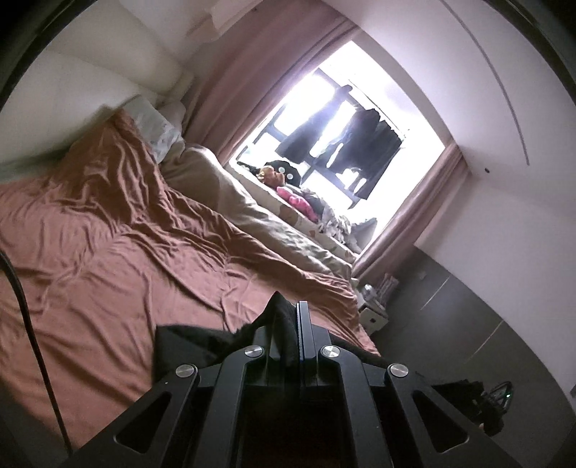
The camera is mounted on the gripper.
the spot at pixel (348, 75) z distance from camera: 1.79 metres
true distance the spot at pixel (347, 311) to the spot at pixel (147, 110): 1.55 metres
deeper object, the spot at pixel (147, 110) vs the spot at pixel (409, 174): the spot at pixel (409, 174)
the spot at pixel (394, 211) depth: 2.07 metres
